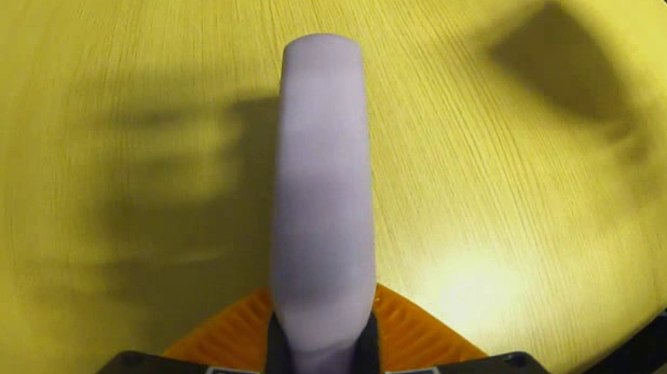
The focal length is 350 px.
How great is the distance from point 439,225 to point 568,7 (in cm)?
33.0

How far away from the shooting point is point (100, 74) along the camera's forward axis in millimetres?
223

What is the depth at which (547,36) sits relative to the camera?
0.261m

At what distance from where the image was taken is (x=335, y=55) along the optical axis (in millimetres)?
131

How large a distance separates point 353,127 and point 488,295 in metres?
0.164

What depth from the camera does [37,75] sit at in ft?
0.715

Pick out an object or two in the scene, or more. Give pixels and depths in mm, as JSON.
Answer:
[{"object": "pale lilac small broom", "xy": [322, 187], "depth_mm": 115}, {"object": "yellow wooden desktop", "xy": [147, 57], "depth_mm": 229}]

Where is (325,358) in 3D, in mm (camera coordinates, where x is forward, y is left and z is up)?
(105, 2, -67)

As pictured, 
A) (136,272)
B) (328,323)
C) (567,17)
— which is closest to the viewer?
(328,323)

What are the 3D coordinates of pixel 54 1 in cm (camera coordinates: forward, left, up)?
(23.9, 32.0, 22.0)

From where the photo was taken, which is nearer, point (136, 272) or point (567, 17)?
point (136, 272)

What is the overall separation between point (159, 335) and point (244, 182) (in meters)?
0.130

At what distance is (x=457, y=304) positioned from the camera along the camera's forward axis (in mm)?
201

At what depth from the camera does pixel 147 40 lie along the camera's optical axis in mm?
233

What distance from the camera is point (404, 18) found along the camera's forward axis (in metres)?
0.251

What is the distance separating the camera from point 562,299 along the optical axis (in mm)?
203

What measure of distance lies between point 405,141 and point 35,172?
28.6 cm
